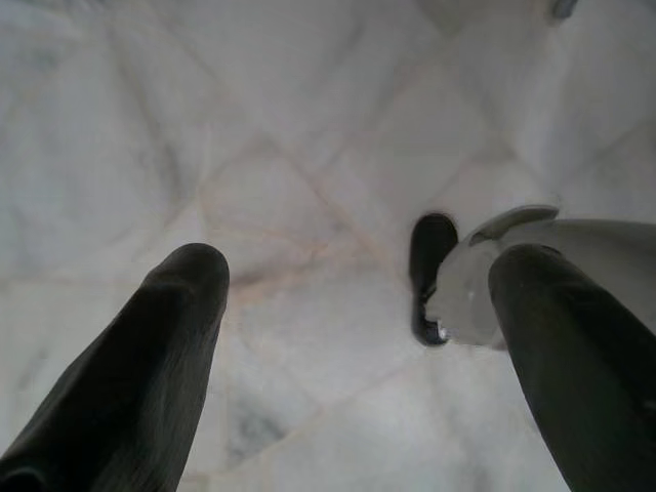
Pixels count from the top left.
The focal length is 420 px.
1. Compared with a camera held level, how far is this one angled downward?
Approx. 84°.
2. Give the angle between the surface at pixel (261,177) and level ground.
Approx. 0°.
